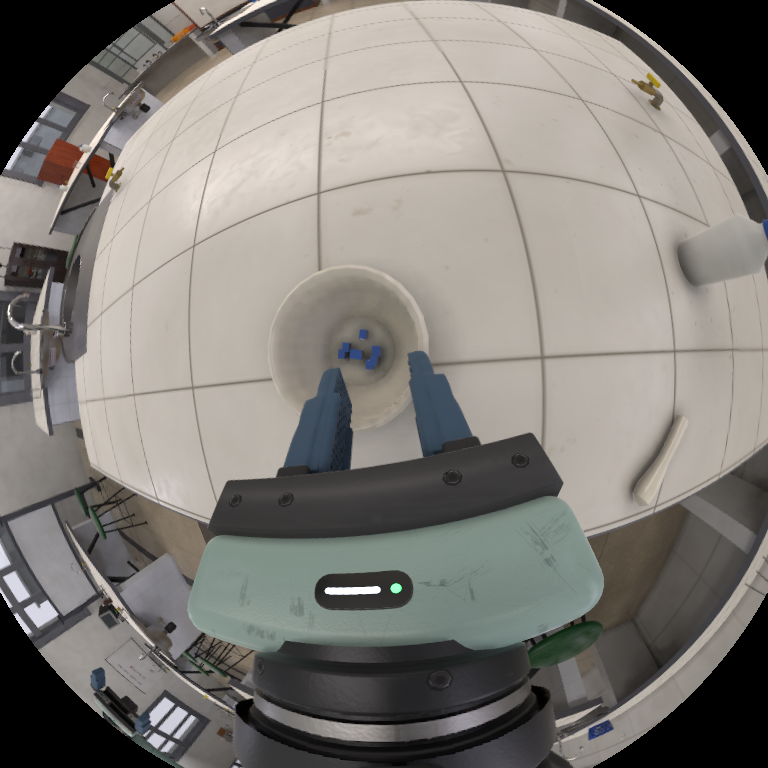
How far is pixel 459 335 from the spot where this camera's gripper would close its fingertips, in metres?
0.10

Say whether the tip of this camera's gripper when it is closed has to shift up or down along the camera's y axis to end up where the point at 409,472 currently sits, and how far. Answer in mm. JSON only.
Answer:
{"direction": "down", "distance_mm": 24}

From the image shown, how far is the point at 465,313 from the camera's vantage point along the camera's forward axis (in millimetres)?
216

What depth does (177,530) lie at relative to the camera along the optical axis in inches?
60.67

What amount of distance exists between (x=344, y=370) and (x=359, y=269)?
0.313 ft

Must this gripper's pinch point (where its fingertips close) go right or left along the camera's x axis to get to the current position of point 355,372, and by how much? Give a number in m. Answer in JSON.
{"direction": "left", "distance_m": 0.022}

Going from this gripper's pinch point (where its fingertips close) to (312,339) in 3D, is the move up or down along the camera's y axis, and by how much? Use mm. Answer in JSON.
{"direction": "up", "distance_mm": 37}

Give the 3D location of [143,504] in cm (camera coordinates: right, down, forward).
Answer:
(-240.5, 120.5, 164.6)

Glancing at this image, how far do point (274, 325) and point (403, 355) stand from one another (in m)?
0.10

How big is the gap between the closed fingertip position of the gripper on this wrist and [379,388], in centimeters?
6.8

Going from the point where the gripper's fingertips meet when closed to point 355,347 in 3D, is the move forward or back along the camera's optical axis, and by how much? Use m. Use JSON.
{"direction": "forward", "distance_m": 0.077}

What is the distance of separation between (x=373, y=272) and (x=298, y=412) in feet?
0.37

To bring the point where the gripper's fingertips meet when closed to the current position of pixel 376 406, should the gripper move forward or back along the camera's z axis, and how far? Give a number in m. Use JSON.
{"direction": "forward", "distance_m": 0.053}

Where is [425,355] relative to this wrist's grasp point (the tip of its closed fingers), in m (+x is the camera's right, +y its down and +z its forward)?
(0.025, -0.013, -0.016)

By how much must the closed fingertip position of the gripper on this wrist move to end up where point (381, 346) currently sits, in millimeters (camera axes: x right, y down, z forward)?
(1, -30, 72)

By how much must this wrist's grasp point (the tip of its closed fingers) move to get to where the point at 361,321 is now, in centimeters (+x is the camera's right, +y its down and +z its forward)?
(-1.6, -5.3, 7.4)

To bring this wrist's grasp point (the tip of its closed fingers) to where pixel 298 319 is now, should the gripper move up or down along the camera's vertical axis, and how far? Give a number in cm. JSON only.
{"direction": "up", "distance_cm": 5.1}

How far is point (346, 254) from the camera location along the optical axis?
0.754ft

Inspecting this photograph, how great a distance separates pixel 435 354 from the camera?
224 millimetres

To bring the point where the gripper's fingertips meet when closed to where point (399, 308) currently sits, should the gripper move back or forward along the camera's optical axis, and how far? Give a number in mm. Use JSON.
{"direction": "forward", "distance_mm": 42}
